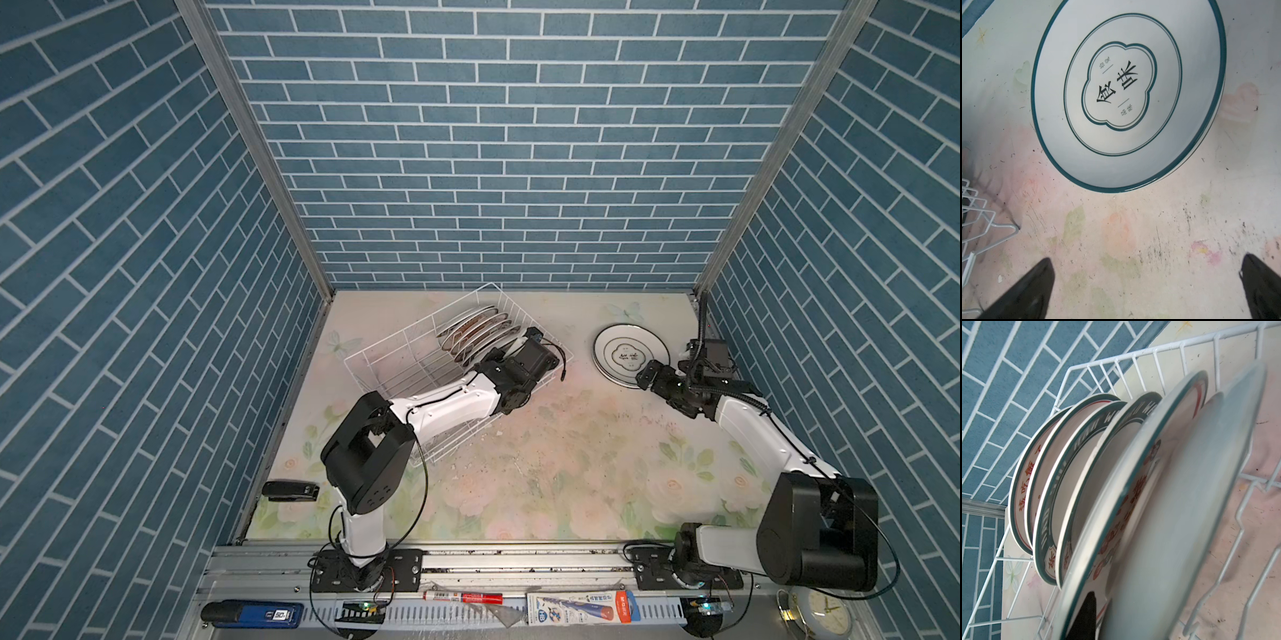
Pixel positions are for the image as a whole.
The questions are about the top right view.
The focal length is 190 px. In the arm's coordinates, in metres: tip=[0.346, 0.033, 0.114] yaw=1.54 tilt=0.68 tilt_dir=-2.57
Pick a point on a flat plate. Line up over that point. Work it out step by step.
Flat plate: at (1127, 142)
Spot straight below the gripper: (1186, 220)
Offset right in the image ≈ -0.054 m
Offset up in the image ≈ 0.070 m
Image right, in the arm's axes = (cos(yaw), sin(yaw)) = (cos(1.54), sin(1.54)) = (0.031, 1.000)
Image up, in the arm's axes = (-sin(yaw), cos(yaw)) = (-1.000, 0.031)
Move = offset right × image right + offset up × image up = -0.054 × (0.031, 1.000) + 0.070 × (-1.000, 0.031) = (-0.072, -0.052) m
Goal = tip + move = (0.346, 0.033) + (-0.072, -0.052) = (0.274, -0.019) m
Distance to move = √((-0.072)² + (-0.052)²) = 0.089 m
Lined up before the move (within 0.02 m)? 0.089 ≥ 0.02, so no
